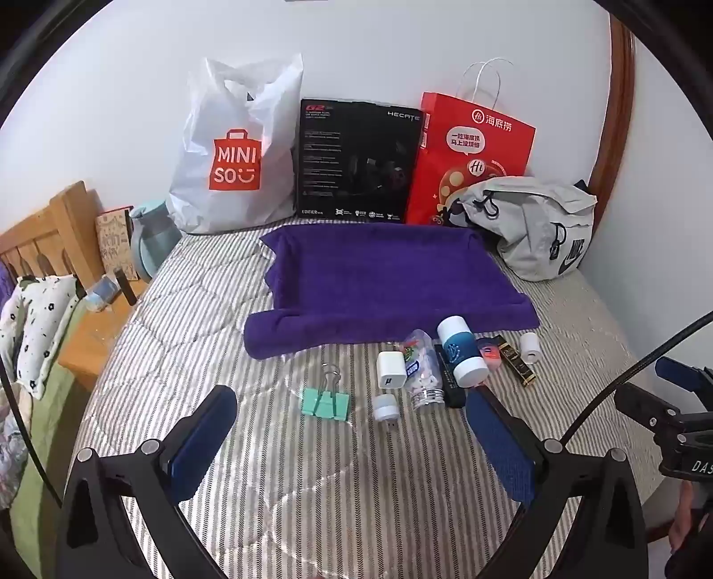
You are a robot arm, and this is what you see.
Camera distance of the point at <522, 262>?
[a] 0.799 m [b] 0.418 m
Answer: [b]
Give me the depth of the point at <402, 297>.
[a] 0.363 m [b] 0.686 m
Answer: [a]
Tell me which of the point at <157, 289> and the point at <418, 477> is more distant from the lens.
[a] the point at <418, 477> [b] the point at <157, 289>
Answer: [b]
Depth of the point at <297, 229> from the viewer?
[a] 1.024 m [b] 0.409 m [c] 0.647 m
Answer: [b]
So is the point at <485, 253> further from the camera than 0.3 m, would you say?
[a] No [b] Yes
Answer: [b]
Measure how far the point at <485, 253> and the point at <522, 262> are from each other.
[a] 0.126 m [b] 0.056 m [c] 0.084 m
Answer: [c]
